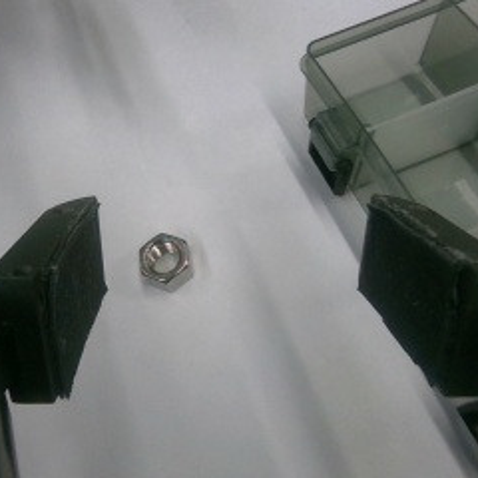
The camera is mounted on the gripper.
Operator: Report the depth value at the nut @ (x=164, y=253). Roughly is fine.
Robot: 19 centimetres
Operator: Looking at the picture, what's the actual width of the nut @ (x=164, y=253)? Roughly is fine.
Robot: 2 centimetres
